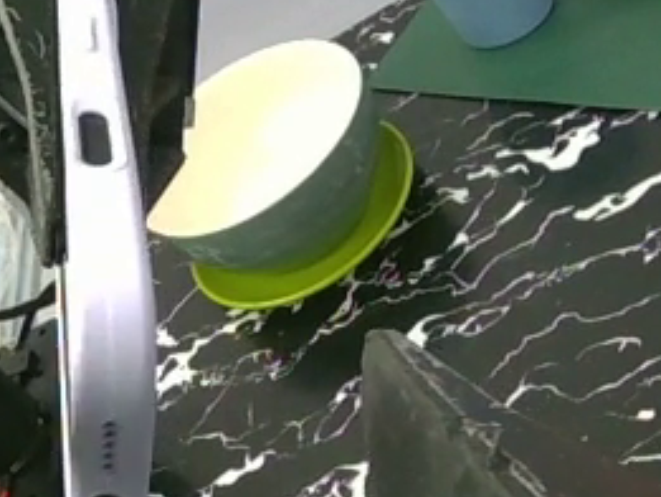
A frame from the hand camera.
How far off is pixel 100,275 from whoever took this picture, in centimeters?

13.8

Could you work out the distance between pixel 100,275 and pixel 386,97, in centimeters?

54.4

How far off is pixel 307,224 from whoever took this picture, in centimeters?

53.8

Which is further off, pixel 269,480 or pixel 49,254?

pixel 269,480

